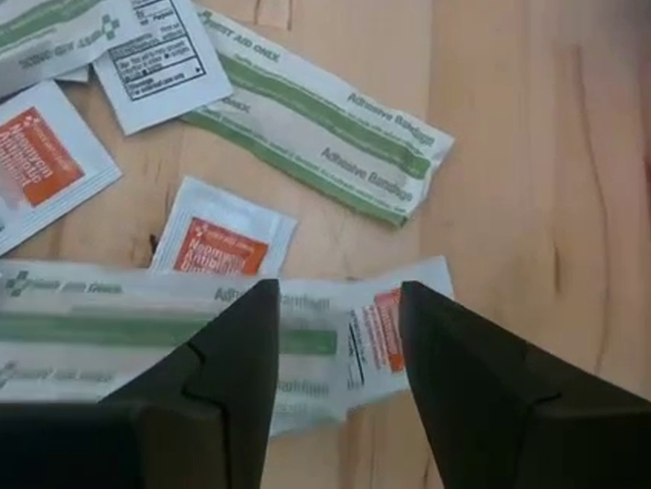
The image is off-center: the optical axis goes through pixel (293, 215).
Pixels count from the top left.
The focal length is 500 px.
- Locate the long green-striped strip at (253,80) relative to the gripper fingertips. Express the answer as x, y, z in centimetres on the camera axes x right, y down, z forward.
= (-2.2, -5.7, 3.4)
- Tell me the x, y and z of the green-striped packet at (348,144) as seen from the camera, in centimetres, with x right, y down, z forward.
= (1.6, -2.0, 14.4)
